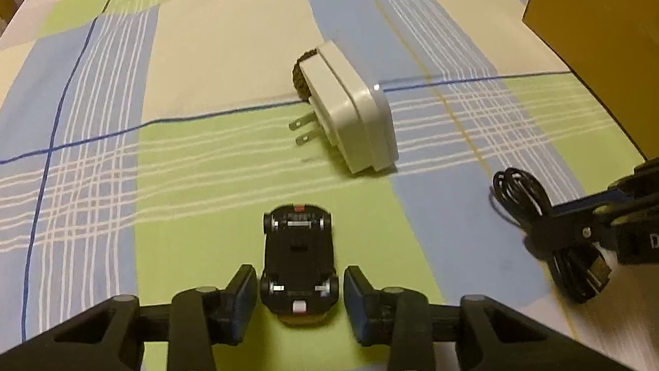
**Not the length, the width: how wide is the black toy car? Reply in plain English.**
Probably around 1.2 inches.

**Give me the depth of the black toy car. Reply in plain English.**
Maybe 5.8 inches.

